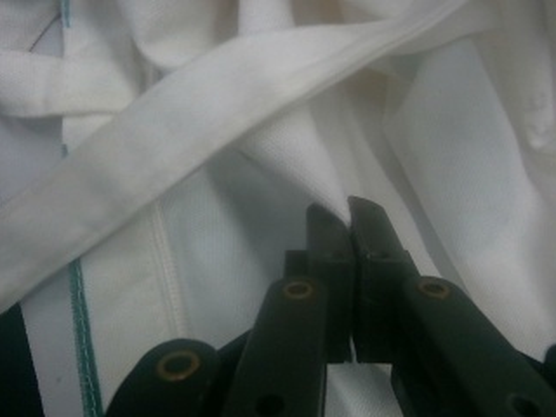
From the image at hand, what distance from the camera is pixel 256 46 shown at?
98 mm

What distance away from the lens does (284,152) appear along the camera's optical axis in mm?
103

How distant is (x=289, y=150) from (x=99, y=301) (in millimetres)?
74

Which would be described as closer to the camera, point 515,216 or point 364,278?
point 364,278

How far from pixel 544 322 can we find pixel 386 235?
90mm

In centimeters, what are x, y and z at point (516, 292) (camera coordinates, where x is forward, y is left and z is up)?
(12.7, -8.5, -3.0)

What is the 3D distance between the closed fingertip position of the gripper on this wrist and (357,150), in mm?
41

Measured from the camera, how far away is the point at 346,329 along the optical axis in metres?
0.078

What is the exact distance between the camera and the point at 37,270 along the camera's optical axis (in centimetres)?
11.5

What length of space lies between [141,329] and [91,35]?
10.7 centimetres

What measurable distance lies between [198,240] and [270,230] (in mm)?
24

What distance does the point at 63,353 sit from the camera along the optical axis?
0.126 meters

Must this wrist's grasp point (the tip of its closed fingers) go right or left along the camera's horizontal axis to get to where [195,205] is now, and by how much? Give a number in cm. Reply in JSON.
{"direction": "left", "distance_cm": 4.5}

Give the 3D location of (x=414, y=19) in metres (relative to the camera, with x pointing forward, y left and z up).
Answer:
(0.105, -0.039, 0.054)

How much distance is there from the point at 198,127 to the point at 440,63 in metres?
0.092

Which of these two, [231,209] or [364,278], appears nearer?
[364,278]

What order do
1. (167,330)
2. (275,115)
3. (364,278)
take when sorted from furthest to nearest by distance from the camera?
(167,330) > (275,115) > (364,278)

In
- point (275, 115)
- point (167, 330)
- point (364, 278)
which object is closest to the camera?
point (364, 278)

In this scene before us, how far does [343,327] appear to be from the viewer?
0.078 metres

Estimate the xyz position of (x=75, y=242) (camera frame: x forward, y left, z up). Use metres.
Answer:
(0.113, 0.058, -0.010)

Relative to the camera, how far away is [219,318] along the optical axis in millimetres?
122

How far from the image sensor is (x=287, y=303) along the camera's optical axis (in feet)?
0.216

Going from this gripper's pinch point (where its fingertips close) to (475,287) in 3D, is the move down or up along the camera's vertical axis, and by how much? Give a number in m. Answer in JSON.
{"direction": "down", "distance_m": 0.022}

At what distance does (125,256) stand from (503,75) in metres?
0.154

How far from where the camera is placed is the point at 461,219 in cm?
13.2

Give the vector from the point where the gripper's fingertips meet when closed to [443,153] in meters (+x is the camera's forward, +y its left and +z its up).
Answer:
(0.024, -0.044, 0.027)

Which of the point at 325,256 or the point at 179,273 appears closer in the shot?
the point at 325,256
